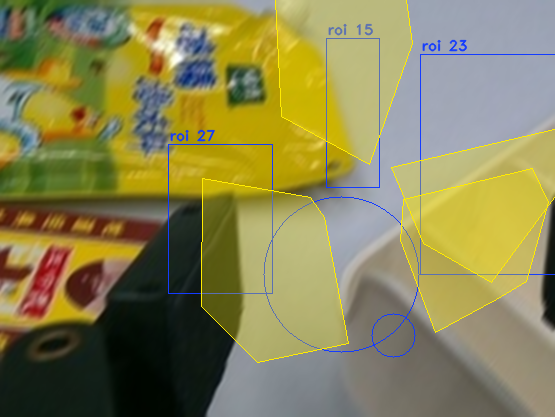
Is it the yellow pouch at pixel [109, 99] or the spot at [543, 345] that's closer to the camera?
The spot at [543, 345].
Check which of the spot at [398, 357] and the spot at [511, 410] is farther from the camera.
The spot at [398, 357].
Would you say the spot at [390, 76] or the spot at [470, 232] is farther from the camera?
The spot at [390, 76].
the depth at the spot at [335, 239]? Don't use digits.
Twenty-four centimetres.
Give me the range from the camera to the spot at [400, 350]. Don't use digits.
Thirteen centimetres.
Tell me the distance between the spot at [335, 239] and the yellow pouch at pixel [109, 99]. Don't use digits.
Thirteen centimetres.
